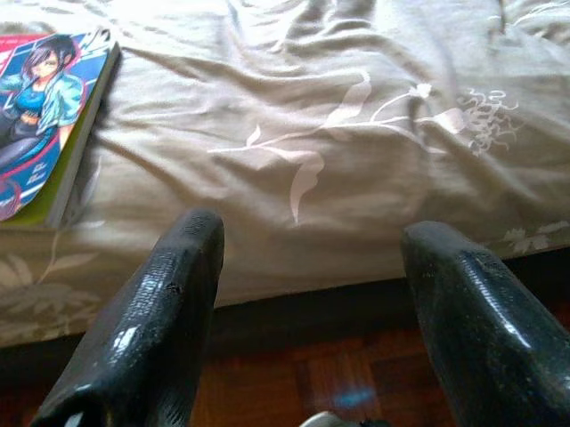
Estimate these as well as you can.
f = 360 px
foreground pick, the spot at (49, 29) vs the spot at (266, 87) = the spot at (266, 87)
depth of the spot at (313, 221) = 0.289 m
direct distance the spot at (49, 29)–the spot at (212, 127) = 0.231 m
